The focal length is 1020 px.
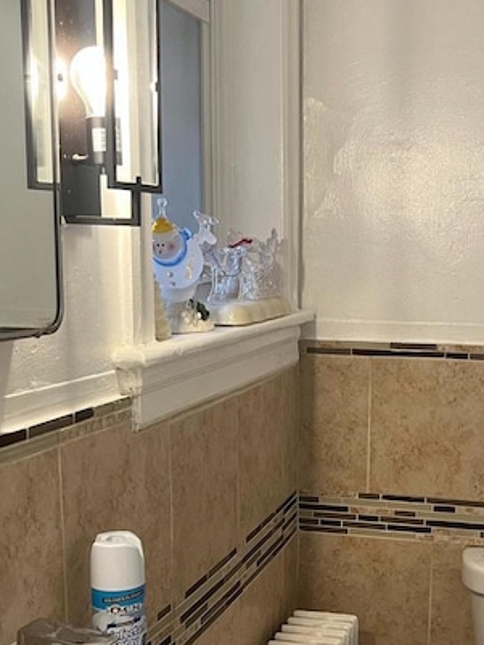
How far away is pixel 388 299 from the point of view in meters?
2.12

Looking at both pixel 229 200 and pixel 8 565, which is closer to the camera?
pixel 8 565

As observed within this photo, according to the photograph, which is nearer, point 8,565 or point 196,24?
point 8,565

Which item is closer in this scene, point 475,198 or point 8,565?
point 8,565

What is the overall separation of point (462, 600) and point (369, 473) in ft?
1.10

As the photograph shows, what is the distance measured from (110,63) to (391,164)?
936 millimetres

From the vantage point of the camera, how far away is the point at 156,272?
1.67 metres

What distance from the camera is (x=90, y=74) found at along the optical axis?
1.28m

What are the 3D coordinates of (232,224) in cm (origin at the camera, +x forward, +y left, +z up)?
(216, 2, 20)

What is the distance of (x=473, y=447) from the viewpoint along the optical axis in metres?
2.08

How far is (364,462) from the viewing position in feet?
7.11

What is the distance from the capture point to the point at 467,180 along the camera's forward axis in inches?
80.8

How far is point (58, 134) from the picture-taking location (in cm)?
122

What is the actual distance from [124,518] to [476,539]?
39.0 inches

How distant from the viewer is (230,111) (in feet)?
7.02

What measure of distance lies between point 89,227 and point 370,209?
92 cm

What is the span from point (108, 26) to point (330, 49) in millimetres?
954

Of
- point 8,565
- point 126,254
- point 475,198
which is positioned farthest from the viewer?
point 475,198

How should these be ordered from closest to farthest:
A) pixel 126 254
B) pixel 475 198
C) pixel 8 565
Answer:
pixel 8 565
pixel 126 254
pixel 475 198

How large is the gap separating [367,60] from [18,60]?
1091 mm

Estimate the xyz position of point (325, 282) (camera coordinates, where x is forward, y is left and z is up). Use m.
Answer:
(2.17, -0.18, 0.08)

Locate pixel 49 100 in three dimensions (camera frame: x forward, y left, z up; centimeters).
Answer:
(120, 22, 25)

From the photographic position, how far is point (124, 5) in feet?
4.31
